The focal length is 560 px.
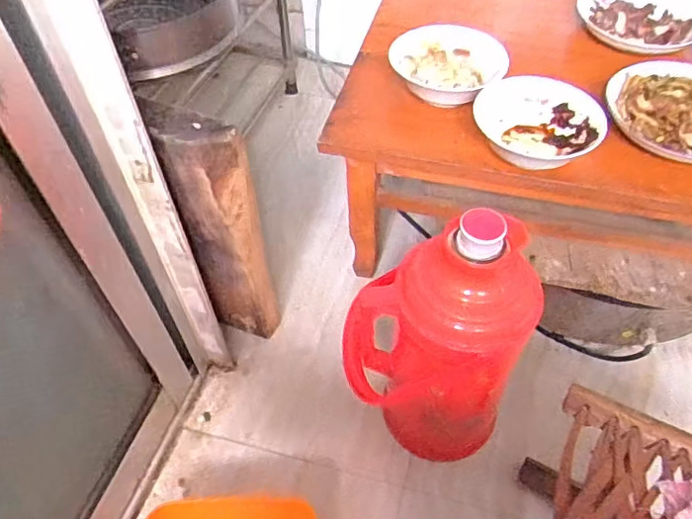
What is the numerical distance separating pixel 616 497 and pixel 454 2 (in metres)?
0.811

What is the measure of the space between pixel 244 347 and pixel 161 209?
1.118 ft

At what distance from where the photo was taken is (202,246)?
0.730 metres

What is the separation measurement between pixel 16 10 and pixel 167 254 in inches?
11.97

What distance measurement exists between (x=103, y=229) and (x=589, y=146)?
550 mm

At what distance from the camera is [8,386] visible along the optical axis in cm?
52.2

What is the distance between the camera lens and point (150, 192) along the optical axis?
1.917 ft

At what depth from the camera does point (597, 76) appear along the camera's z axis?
88.8 cm

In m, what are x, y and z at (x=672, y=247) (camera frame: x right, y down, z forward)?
(0.477, -0.017, 0.789)

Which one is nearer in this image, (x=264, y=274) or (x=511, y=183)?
(x=511, y=183)

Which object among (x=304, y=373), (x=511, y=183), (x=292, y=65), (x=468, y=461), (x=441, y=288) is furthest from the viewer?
(x=292, y=65)

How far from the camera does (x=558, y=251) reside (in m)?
0.784

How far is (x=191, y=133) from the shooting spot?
563 millimetres

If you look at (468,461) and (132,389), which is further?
(468,461)

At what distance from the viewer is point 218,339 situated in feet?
2.680

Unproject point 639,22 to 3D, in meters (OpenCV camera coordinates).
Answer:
(0.465, -0.376, 0.874)

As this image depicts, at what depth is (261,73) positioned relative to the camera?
127.2cm

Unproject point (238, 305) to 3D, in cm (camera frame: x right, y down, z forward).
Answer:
(-15.6, 6.8, 82.9)

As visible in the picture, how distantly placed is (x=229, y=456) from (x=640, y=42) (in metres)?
0.861

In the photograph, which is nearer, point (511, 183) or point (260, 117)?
point (511, 183)

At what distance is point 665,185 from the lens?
666 millimetres

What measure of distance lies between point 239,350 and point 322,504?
0.902 ft

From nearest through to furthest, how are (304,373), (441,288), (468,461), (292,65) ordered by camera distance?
(441,288) < (468,461) < (304,373) < (292,65)
